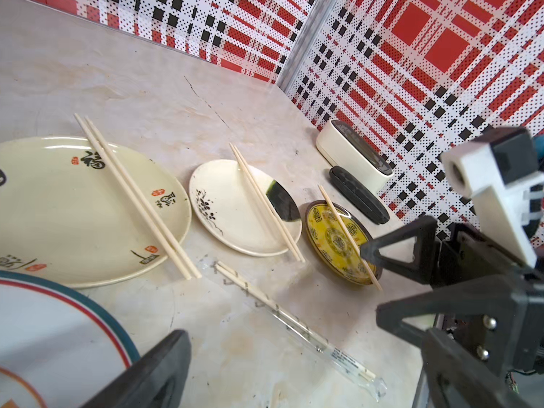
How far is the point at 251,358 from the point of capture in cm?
20.8

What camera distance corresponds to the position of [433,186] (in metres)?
0.587

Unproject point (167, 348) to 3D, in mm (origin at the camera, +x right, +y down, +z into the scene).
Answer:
(-36, 47, 91)

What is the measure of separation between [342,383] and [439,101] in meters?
0.620

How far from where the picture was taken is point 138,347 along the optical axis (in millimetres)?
182

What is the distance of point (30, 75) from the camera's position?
0.306 meters

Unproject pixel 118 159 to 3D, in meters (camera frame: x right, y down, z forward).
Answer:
(-0.153, -0.043, 0.272)

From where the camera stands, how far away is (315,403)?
0.677 ft

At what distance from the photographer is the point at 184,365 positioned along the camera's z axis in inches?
3.95

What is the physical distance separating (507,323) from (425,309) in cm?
4.3

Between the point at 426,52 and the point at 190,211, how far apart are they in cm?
65.6

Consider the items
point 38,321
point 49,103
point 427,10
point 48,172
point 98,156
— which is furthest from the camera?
point 427,10

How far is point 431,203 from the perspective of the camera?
1.957 ft

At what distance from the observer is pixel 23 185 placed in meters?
0.217

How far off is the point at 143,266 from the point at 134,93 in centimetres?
27.6

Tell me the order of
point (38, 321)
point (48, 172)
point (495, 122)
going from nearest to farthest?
point (38, 321), point (48, 172), point (495, 122)

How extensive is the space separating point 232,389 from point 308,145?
1.616 feet

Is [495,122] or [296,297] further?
[495,122]

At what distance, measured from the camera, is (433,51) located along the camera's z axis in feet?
1.785

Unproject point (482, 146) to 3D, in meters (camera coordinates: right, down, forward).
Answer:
(0.139, -0.036, 0.144)

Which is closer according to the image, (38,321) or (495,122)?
(38,321)

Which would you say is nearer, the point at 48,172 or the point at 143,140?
the point at 48,172

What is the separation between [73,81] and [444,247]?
460 mm
